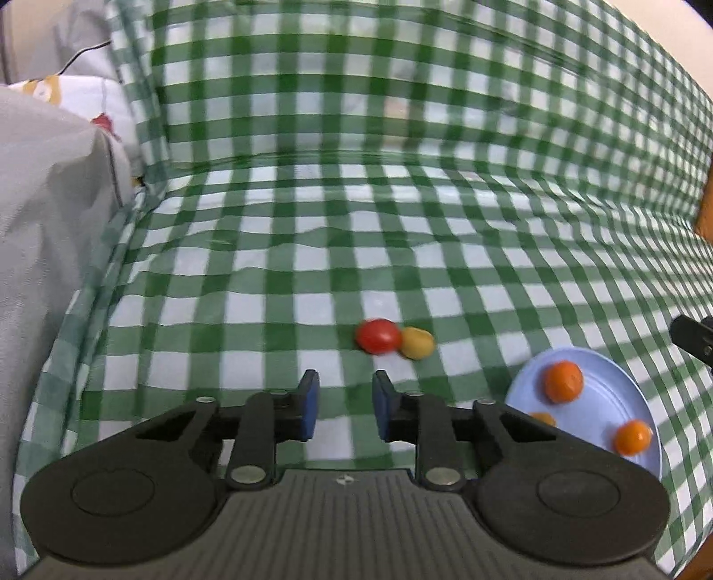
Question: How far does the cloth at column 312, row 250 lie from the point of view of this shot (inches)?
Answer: 13.0

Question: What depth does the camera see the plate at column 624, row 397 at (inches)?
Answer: 9.2

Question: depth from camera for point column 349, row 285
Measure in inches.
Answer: 12.2

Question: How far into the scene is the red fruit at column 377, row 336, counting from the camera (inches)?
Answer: 10.3

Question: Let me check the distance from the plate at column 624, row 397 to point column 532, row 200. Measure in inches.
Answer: 12.7

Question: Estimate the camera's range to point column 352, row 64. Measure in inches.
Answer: 14.1

